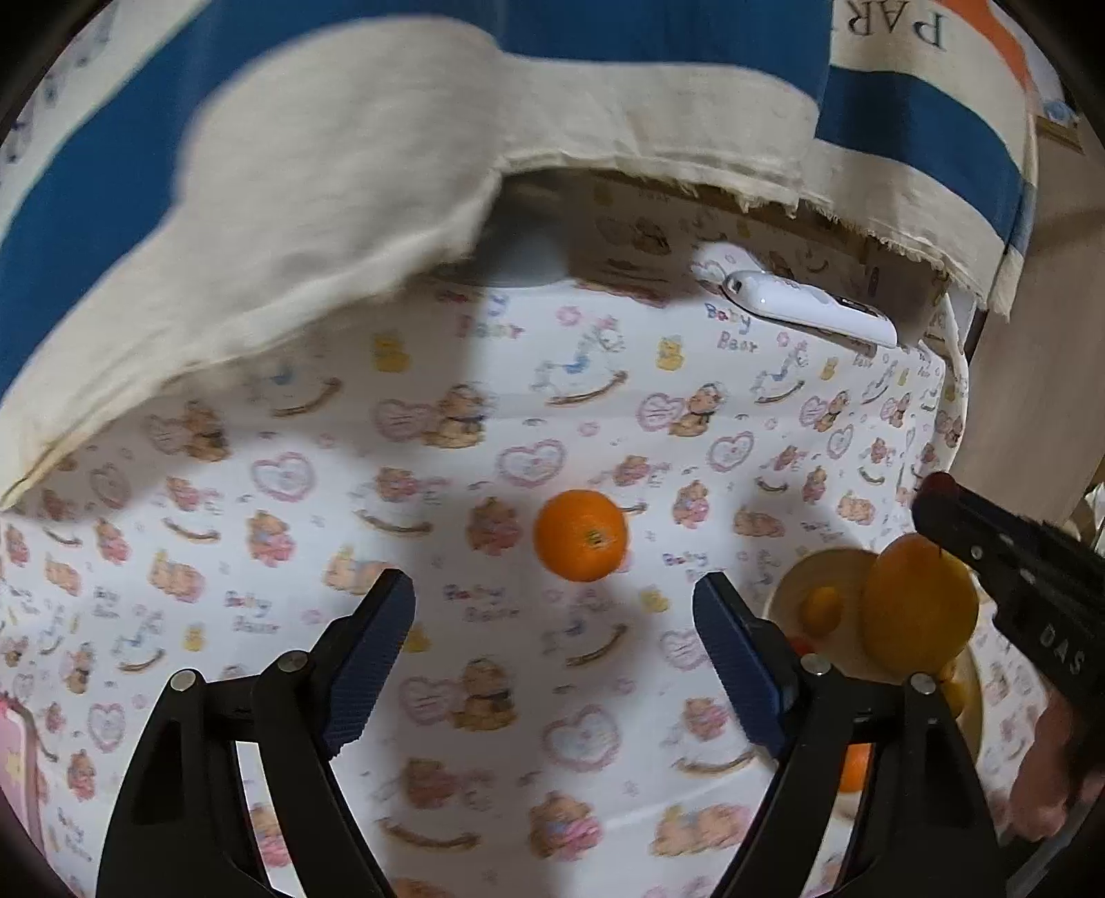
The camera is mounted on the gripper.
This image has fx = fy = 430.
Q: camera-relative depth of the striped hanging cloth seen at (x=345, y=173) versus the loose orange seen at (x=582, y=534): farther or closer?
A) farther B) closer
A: B
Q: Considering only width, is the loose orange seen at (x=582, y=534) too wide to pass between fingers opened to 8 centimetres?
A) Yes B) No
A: B
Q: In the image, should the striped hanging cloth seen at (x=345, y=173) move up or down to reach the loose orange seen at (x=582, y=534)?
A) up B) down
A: B
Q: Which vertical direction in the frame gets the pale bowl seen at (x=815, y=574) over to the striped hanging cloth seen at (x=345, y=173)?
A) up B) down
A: A
